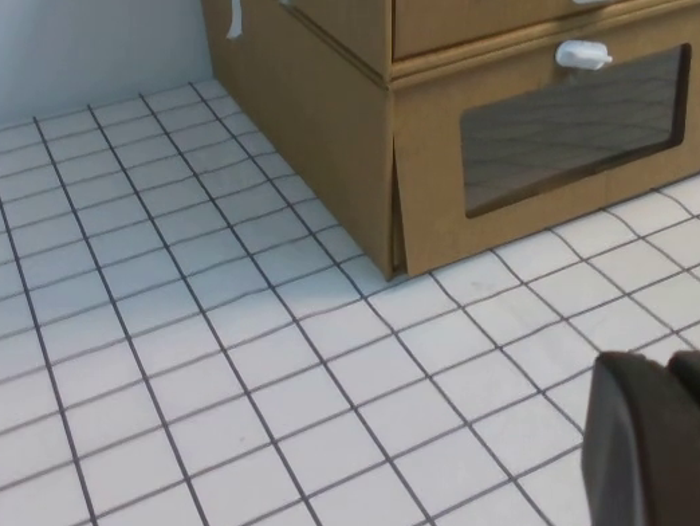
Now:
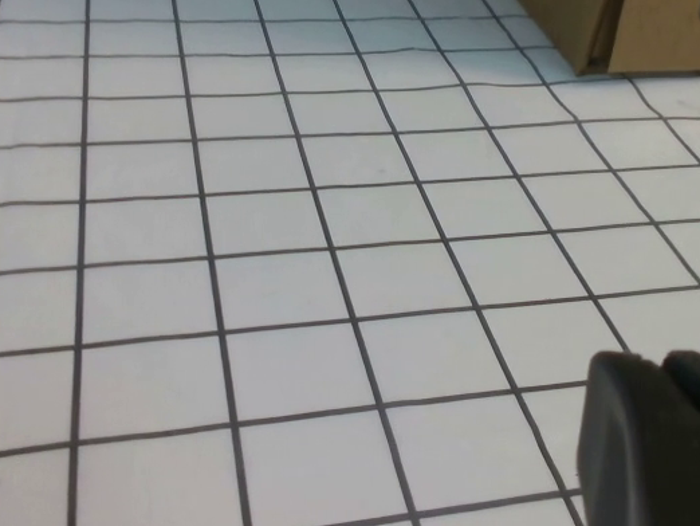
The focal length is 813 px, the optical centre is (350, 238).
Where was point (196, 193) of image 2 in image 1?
[88, 519]
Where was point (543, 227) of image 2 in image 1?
[382, 457]
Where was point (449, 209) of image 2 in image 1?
[304, 463]
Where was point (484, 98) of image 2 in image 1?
[315, 330]
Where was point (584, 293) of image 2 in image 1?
[422, 517]
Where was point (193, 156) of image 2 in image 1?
[78, 477]
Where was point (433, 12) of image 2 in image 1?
[259, 244]
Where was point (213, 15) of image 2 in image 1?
[68, 308]
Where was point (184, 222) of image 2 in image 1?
out of view
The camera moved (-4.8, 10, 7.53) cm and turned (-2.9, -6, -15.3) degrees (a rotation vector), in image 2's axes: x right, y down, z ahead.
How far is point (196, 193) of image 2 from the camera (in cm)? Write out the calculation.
Match in image 1: (88, 519)
Lens distortion: small
Without the rotation = (88, 519) rotated by (2.9, 6, 15.3) degrees = (125, 402)
Shift in y = 402 - 193 = 209 px
Pixels from centre = 402 - 238 = 164 px
Depth = (focal length · move down - pixels from centre · move ahead) / shift = (813 · 10 - 164 · 7.53) / 209 = (8130 - 1234.92) / 209 = 6895.08 / 209 = 33.0 cm
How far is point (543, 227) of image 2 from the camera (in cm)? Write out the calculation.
Match in image 1: (382, 457)
Lens distortion: small
Without the rotation = (382, 457) rotated by (2.9, 6, 15.3) degrees = (413, 427)
Shift in y = 427 - 227 = 200 px
Pixels from centre = 427 - 238 = 189 px
Depth = (focal length · move down - pixels from centre · move ahead) / shift = (813 · 10 - 189 · 7.53) / 200 = (8130 - 1423.17) / 200 = 6706.83 / 200 = 33.5 cm
